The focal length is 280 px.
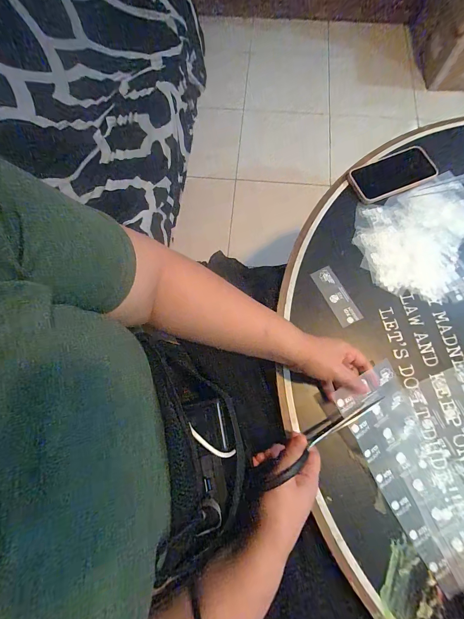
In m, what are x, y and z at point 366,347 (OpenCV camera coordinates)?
(0.209, 0.059, 0.437)

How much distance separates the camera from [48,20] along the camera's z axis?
103.3 centimetres

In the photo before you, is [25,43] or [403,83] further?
[403,83]

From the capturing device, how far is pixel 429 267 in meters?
0.47

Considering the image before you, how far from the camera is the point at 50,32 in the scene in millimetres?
1050

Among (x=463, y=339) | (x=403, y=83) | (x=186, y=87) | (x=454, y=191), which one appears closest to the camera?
(x=463, y=339)

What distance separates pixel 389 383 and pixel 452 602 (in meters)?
0.26

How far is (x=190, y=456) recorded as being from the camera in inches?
12.67

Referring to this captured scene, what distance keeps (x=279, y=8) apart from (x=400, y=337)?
1.81 meters

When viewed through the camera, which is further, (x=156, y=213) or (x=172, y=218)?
(x=172, y=218)

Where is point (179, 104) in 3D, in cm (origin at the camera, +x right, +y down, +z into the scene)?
(-22.4, -87.2, 117.7)

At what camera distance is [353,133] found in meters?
1.57

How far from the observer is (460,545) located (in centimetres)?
36.5

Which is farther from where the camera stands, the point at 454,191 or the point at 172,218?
the point at 172,218

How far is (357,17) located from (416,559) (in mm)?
1938

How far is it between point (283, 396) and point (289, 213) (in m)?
1.06

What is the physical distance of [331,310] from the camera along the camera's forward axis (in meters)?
0.46

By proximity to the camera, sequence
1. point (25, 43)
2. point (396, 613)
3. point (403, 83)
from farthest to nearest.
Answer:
point (403, 83), point (25, 43), point (396, 613)

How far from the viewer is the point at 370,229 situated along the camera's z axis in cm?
49.4

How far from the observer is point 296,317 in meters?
0.45

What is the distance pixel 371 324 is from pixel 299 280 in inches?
5.24

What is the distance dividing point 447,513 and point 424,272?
13.64 inches

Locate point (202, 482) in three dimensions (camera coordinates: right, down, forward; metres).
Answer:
(-0.033, 0.190, 0.314)
